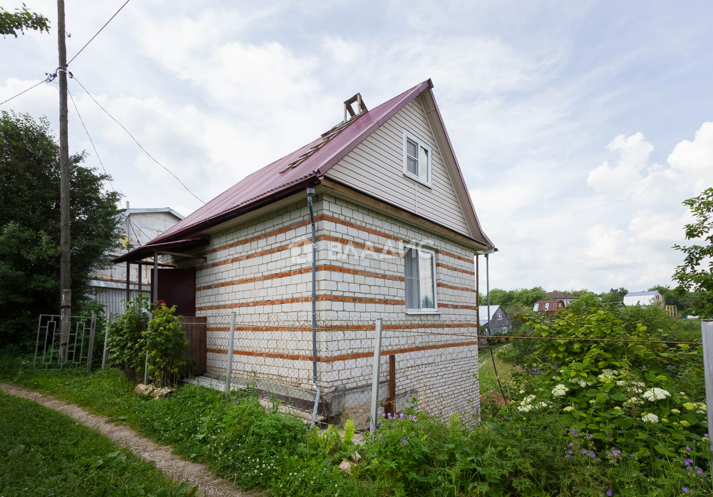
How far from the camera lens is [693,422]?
290 centimetres

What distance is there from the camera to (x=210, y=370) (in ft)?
25.1

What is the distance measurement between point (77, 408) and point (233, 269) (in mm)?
3526

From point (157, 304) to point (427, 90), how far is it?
24.7 feet

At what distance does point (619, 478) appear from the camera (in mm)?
2693

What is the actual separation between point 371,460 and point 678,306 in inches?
1863

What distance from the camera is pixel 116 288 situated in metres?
15.0

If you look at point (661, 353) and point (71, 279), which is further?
point (71, 279)

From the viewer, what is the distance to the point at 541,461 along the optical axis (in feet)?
9.80

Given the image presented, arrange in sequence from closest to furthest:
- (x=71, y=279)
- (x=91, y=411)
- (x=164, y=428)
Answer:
(x=164, y=428)
(x=91, y=411)
(x=71, y=279)

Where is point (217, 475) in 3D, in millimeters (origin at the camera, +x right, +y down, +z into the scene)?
(-1492, 2428, 4035)

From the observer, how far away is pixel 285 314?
6.15 m

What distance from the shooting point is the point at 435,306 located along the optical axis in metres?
8.08

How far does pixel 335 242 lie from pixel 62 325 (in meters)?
8.58

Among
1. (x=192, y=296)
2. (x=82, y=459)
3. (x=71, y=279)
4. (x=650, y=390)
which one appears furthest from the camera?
(x=71, y=279)

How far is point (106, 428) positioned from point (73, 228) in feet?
30.5

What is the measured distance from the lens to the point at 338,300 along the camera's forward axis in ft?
19.0

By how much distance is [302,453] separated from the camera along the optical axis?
3979 mm

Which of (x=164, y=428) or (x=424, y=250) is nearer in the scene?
(x=164, y=428)

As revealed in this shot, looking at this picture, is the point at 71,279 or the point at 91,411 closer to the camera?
the point at 91,411

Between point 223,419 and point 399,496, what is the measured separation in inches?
109

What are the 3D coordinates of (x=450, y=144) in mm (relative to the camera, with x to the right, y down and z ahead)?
(2340, -2573, 9352)

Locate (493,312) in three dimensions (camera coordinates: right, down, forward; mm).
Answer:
(12559, 5842, 34406)
